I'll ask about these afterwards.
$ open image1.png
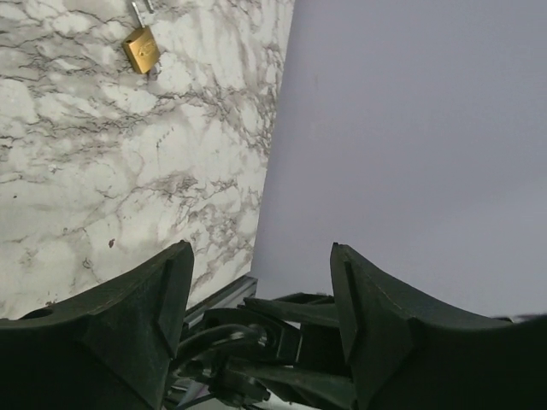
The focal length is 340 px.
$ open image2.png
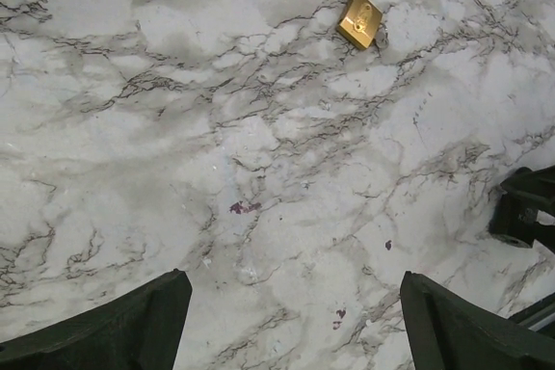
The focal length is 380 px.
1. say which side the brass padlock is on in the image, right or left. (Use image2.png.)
right
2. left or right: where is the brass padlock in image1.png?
left
